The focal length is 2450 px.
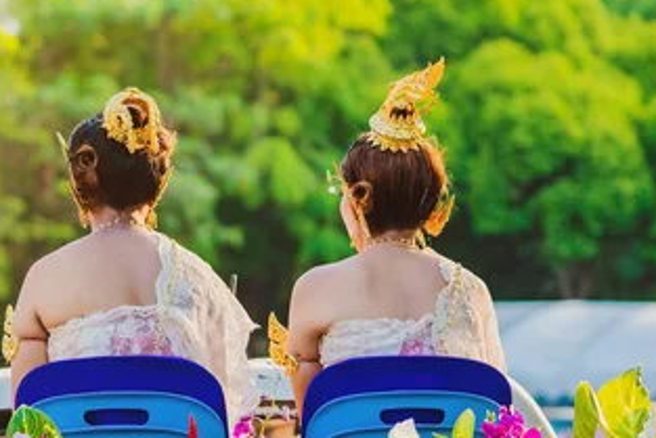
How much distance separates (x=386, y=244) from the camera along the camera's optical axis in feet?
16.7

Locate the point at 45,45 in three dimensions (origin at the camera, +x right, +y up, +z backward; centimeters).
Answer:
(-403, 248, -3486)

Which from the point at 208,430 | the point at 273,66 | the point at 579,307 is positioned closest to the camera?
the point at 208,430

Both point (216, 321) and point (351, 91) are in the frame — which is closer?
point (216, 321)

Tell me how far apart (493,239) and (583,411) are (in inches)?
1550

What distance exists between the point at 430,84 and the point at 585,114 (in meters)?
37.7

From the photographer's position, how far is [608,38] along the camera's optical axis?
45.9m

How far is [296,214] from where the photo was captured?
121ft

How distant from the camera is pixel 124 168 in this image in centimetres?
516

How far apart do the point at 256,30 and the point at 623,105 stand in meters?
10.5

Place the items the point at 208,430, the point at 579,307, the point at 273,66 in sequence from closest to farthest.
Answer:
the point at 208,430 → the point at 579,307 → the point at 273,66

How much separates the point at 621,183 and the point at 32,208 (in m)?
11.7

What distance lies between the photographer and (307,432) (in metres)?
4.59

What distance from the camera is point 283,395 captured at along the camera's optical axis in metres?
5.90

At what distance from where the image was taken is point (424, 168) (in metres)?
5.08

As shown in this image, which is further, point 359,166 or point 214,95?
point 214,95

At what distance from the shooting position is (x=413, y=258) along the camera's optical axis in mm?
5040

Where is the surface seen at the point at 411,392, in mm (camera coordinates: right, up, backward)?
(152, -315, -4455)

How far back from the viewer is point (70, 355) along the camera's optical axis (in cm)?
495

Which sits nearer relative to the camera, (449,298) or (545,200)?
(449,298)

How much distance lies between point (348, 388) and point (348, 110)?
32.9m

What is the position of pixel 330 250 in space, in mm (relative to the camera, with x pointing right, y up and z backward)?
(31, -474, -36992)

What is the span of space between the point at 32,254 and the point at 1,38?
625 cm
